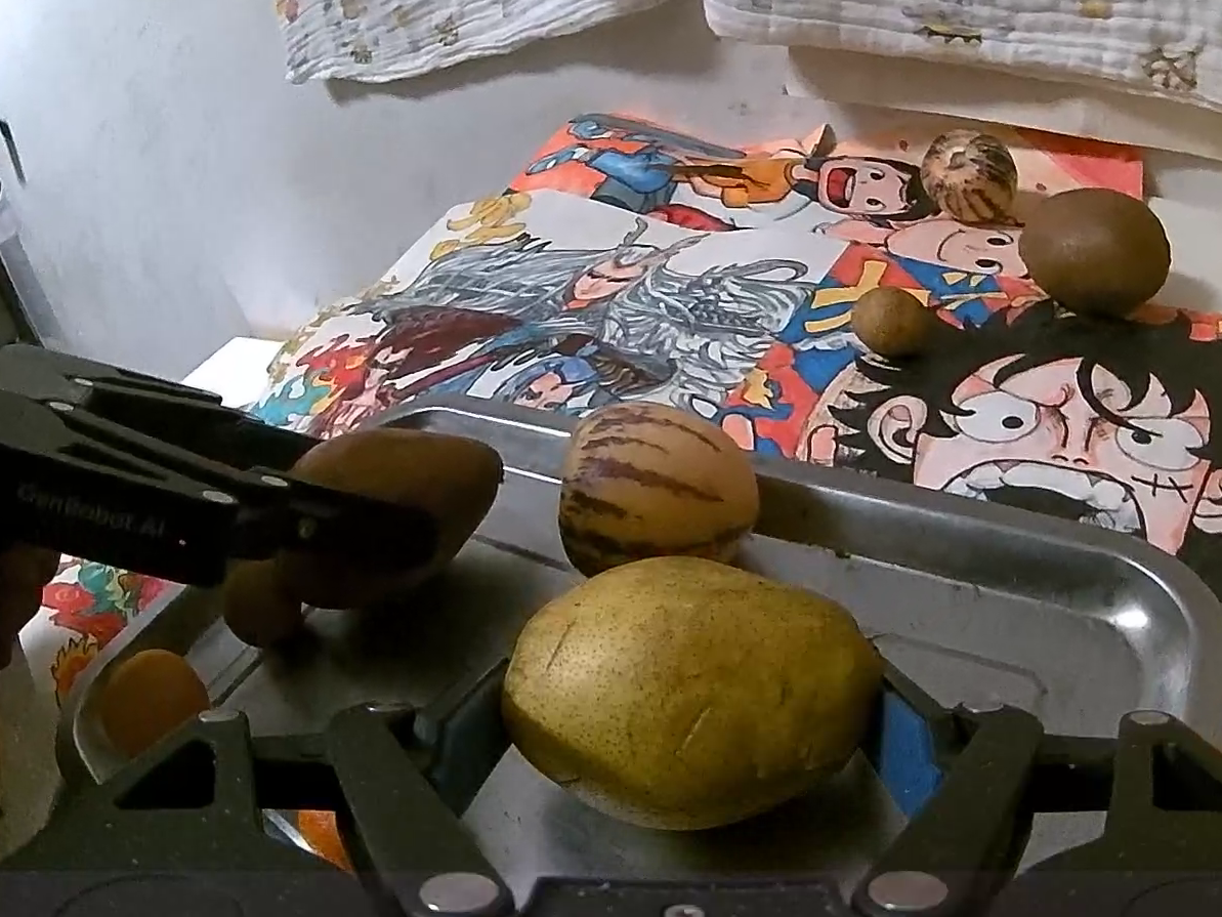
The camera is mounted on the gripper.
The span of the green-yellow fruit at [684, 694] from edge to edge is 5.9 cm.
Of the green-yellow fruit at [684, 694] and the metal tray at [1060, 620], the one with the larger depth is the metal tray.
